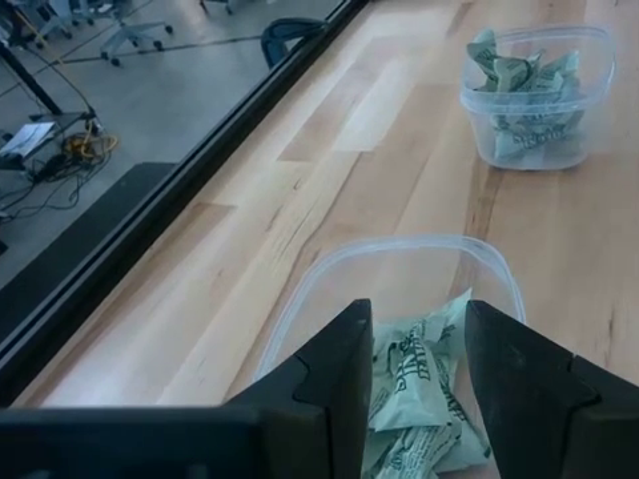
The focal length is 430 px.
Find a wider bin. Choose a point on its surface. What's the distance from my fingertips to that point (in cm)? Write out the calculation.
Where the fingertips would meet: pixel (420, 318), depth ≈ 11.0 cm
Wider bin: pixel (493, 107), depth ≈ 23.8 cm
Forward = object depth − fingertip depth = 23.8 − 11.0 = 12.8 cm
Right of the fingertips ≈ 5.2 cm
Down from the fingertips ≈ -9.5 cm
Straight-line distance = √(forward² + right² + down²) = √(12.8² + 5.2² + (-9.5)²) = 16.8 cm
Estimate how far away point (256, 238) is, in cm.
29.1
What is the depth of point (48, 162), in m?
2.425
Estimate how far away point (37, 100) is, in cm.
295.3
